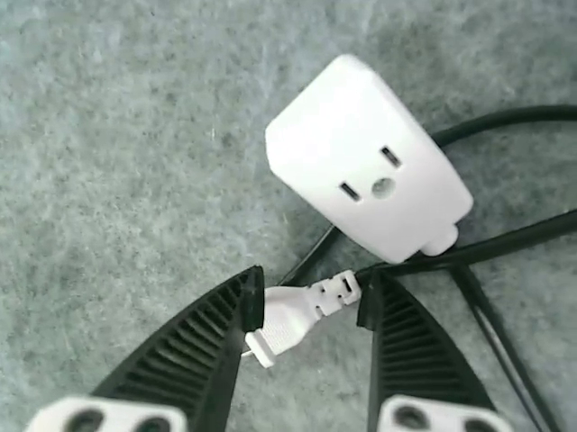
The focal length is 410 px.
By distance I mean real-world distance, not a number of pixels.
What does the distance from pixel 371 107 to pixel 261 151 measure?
0.054 meters

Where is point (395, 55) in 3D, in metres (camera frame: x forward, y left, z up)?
(0.117, -0.028, 0.046)

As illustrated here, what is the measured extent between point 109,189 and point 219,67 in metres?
0.061

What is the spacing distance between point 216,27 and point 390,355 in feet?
0.363

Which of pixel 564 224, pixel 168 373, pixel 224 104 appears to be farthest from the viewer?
pixel 224 104

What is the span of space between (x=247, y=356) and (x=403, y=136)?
0.094 m

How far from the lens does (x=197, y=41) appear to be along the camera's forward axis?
133 mm

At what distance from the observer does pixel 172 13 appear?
135mm

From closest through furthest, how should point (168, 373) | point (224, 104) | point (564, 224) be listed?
point (168, 373)
point (564, 224)
point (224, 104)

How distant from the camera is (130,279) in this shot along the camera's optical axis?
0.151 metres

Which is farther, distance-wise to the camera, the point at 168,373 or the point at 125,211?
the point at 125,211

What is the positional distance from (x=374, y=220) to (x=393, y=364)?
0.032 metres

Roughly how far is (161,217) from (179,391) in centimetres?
7.6

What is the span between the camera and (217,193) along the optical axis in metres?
0.137

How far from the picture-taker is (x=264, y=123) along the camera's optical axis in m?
0.130

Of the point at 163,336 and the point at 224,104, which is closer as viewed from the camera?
the point at 163,336

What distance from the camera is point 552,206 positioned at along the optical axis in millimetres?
110

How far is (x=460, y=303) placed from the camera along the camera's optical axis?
0.393 feet

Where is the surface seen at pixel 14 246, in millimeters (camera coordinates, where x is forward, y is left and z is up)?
(165, 114, -12)

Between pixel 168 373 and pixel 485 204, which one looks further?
pixel 485 204

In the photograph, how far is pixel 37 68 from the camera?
15.2 centimetres

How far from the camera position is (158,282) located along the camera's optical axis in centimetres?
14.8

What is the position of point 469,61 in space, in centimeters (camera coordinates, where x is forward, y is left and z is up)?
(11.2, -4.7, 4.3)
